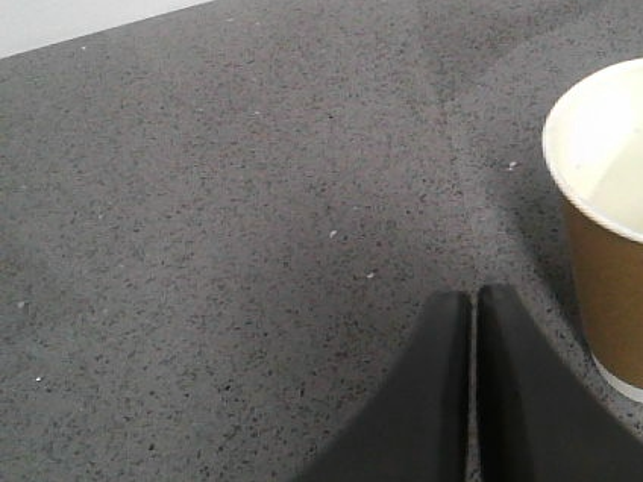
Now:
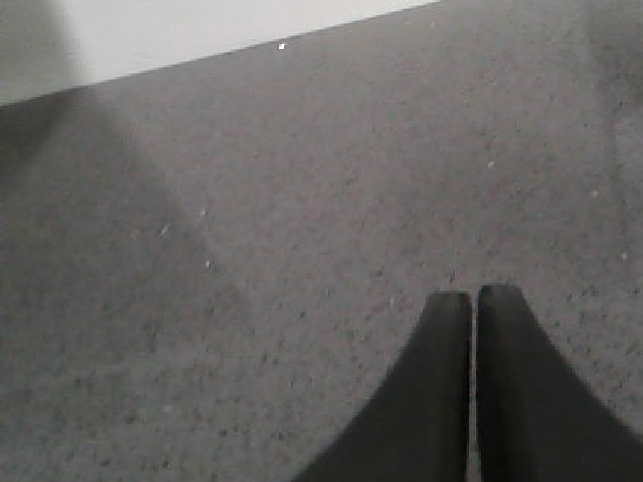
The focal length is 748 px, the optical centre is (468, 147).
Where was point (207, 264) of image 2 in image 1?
[36, 380]
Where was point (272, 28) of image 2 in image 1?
[69, 19]
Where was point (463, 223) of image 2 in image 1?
[309, 316]
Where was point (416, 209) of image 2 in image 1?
[259, 298]
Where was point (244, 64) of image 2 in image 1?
[42, 74]
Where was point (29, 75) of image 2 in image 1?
out of view
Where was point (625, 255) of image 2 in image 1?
hidden
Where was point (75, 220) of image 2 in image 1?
out of view
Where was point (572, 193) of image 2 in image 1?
[414, 274]
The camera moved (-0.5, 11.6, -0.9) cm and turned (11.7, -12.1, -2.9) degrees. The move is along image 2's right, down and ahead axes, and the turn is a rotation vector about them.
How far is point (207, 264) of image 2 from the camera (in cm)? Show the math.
Match in image 1: (36, 380)
Lens distortion: small
Without the rotation = (36, 380) rotated by (-11.7, 12.1, 2.9) degrees = (187, 510)
Disparity in y = 510 - 264 = 246 px
Pixels from centre = 510 - 147 = 363 px
Depth = (focal length × move down - pixels from centre × move ahead) / disparity = (748 × 11.6 - 363 × (-0.9)) / 246 = (8676.8 - (-326.7)) / 246 = 9003.5 / 246 = 36.6 cm
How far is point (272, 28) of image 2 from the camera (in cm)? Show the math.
Match in image 1: (69, 19)
Lens distortion: small
Without the rotation = (69, 19) rotated by (-11.7, 12.1, 2.9) degrees = (261, 163)
Disparity in y = 163 - 28 = 135 px
Pixels from centre = 163 - 147 = 16 px
Depth = (focal length × move down - pixels from centre × move ahead) / disparity = (748 × 11.6 - 16 × (-0.9)) / 135 = (8676.8 - (-14.4)) / 135 = 8691.2 / 135 = 64.4 cm
